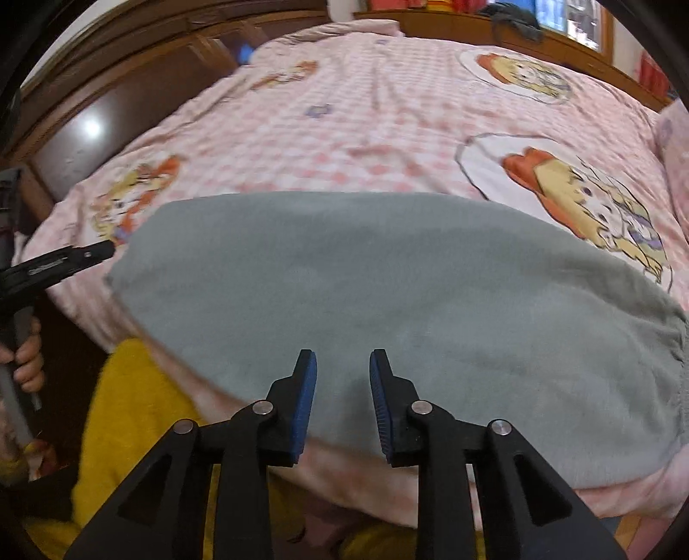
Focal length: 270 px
Input: Estimate the camera's range to the bed at <366, 129>.
(A) 13.1 in
(B) 6.2 in
(C) 59.8 in
(D) 28.0 in
Output: A
Input: Is the spot at <467, 208> nearer to the camera than the spot at <278, 141>, or the other way round?
(A) the spot at <467, 208>
(B) the spot at <278, 141>
Output: A
Input: Estimate the distance that separates the bed at <366, 129> and the spot at <326, 332>.
(A) 12.3 in
(B) 1.3 in
(C) 2.8 in
(D) 5.8 in
Output: A
Input: Given the spot at <324, 330> and the spot at <341, 166>, return the one farther from the camera.
(A) the spot at <341, 166>
(B) the spot at <324, 330>
Output: A
Input: What's the depth of the spot at <326, 332> in this frame?
(A) 6.3 in
(B) 12.1 in
Output: A
